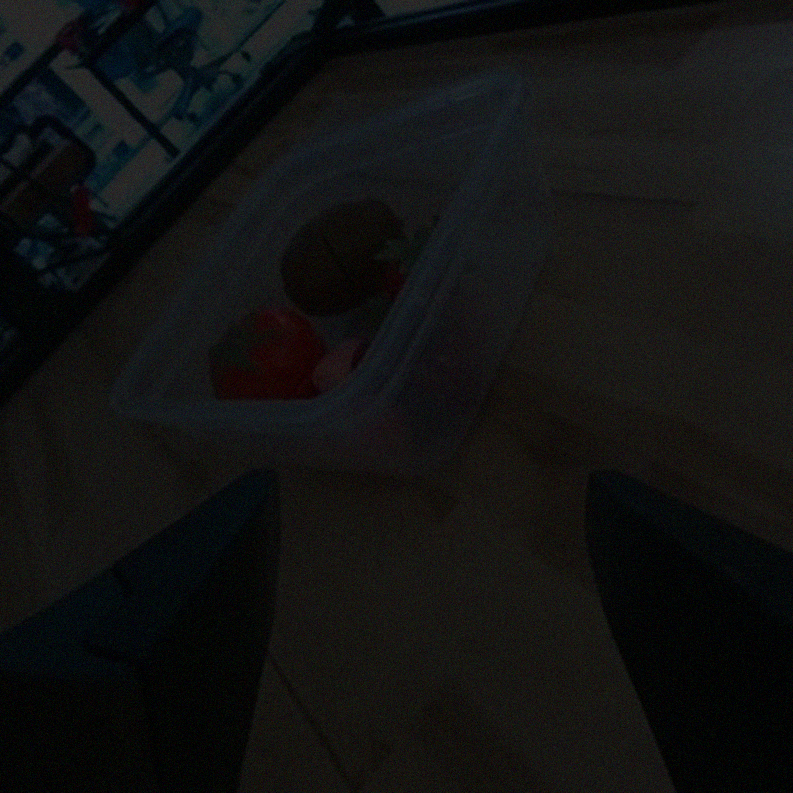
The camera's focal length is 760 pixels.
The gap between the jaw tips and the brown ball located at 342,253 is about 24.4 cm.
